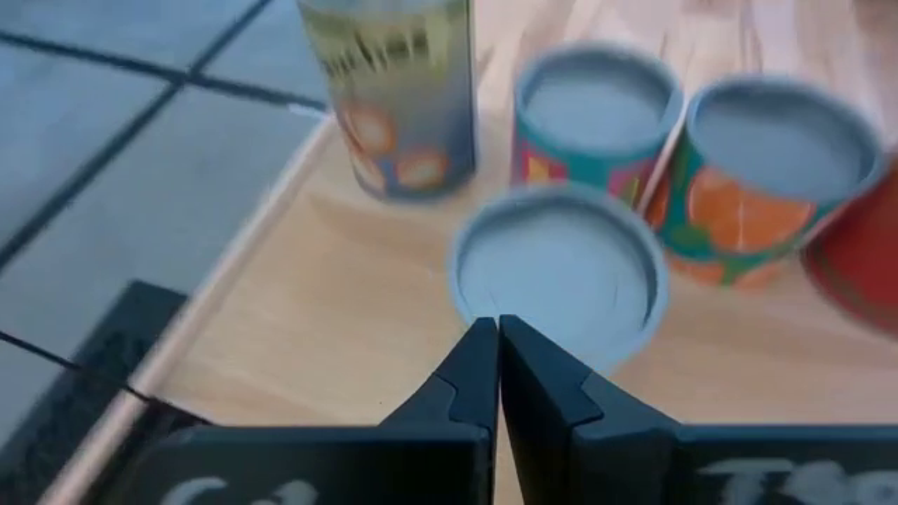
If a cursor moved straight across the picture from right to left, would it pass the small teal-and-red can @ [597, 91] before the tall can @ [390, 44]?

yes

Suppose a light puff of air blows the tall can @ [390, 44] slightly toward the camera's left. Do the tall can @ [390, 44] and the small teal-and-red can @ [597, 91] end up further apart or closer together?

further apart

